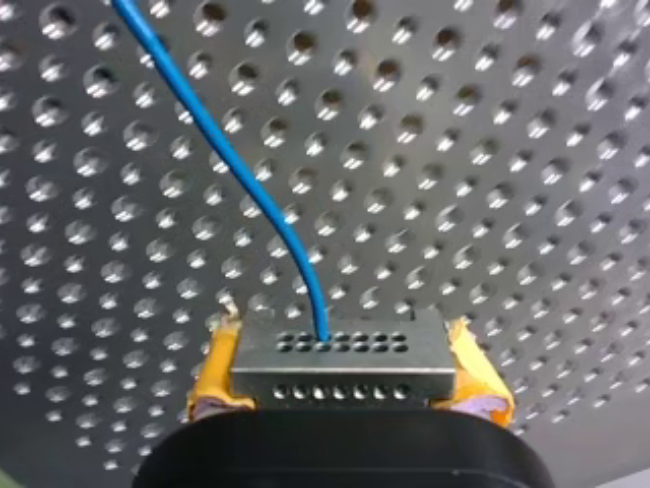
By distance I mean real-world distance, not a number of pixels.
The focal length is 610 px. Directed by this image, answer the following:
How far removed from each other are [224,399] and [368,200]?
12.6 cm

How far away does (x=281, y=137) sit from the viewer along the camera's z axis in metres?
0.208

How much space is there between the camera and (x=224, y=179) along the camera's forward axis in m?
0.214

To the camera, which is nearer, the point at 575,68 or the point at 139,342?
the point at 575,68

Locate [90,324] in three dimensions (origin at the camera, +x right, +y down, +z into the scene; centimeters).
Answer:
(-9.4, 3.2, 24.6)

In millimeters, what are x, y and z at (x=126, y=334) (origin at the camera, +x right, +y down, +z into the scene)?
(-81, 37, 250)

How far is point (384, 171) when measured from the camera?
217mm

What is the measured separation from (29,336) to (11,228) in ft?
0.175

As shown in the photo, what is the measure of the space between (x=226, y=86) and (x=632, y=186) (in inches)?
5.94

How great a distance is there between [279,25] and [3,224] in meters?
0.120

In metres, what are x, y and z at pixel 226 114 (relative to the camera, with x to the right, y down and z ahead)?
(-0.032, -0.042, 0.202)

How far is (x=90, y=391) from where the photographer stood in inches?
10.48

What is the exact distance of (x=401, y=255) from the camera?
0.236 m

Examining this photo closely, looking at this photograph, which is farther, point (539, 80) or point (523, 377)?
point (523, 377)

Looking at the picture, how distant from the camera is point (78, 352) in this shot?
0.832 feet

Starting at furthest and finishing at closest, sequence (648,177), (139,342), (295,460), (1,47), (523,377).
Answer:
(523,377) → (139,342) → (648,177) → (1,47) → (295,460)

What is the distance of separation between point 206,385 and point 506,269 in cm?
16.1

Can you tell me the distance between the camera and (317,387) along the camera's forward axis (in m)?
0.110

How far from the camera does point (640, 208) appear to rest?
23.1cm

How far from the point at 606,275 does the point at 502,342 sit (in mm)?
50

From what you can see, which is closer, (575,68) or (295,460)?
(295,460)

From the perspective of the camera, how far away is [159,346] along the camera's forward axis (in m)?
0.254

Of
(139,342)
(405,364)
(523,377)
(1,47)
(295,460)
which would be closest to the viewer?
(295,460)
